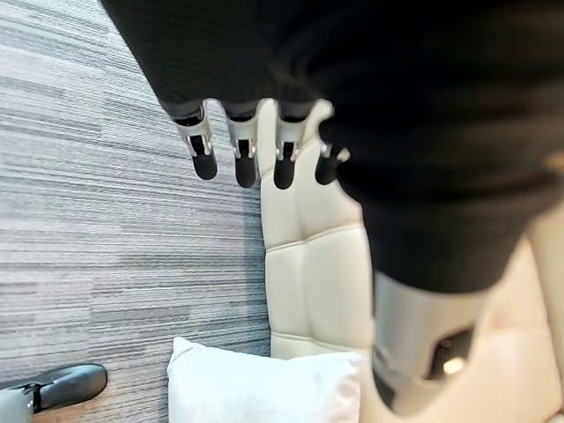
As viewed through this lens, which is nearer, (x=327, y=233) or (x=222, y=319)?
(x=327, y=233)

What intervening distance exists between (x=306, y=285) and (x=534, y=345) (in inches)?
23.72

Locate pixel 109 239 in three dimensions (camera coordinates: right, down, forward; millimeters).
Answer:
(-387, 25, 599)

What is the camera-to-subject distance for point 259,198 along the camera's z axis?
81.2cm

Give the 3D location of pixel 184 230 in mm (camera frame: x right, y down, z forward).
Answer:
(-256, 7, 682)

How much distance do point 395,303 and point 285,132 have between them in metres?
0.098

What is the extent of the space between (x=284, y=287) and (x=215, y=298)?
0.185 m

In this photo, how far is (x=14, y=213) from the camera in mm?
526

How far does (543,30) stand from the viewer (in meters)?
0.037

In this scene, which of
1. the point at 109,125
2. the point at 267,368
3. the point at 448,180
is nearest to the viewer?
the point at 448,180

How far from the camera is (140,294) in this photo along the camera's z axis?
23.91 inches

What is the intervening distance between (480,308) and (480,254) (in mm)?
18

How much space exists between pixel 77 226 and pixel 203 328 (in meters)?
0.350

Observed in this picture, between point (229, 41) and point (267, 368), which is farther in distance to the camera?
point (267, 368)

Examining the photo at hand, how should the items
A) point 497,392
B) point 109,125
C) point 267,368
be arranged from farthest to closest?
point 109,125 → point 497,392 → point 267,368

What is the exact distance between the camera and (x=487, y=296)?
64mm

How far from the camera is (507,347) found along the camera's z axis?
59.2 centimetres

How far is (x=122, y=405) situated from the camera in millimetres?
550

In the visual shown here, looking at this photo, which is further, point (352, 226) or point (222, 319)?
point (222, 319)

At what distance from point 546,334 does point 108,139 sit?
115.9 centimetres

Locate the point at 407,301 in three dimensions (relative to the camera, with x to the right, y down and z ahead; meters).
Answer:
(0.028, 0.017, 0.064)

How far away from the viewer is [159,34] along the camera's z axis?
6.6cm

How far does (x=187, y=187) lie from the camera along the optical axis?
2.321ft
